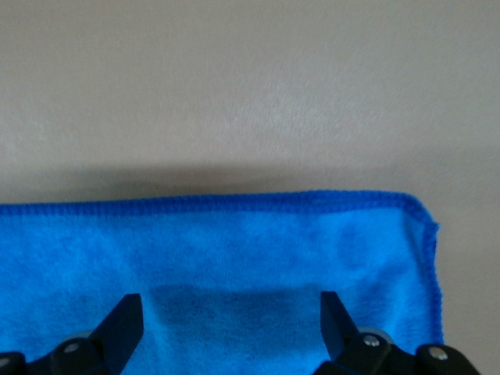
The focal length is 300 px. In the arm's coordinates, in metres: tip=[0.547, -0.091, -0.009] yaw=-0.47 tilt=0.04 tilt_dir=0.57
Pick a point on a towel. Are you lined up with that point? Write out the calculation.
Towel: pixel (230, 271)
Where the gripper would land: (232, 298)
Gap right in the image ≈ 0.000 m
Gap up in the image ≈ 0.018 m
Image right, in the arm's axes = (cos(yaw), sin(yaw)) = (cos(-0.47), sin(-0.47)) = (0.892, -0.453)
Image up, in the arm's axes = (-sin(yaw), cos(yaw)) = (0.453, 0.892)
Move = gap right * image right + gap up * image up = 0.000 * (0.892, -0.453) + 0.018 * (0.453, 0.892) = (0.008, 0.016) m
Target = tip + move = (0.547, -0.091) + (0.008, 0.016) = (0.555, -0.075) m
Distance to move = sqrt(0.008^2 + 0.016^2) = 0.018 m
Lined up (within 0.02 m)? 0.018 < 0.02, so yes
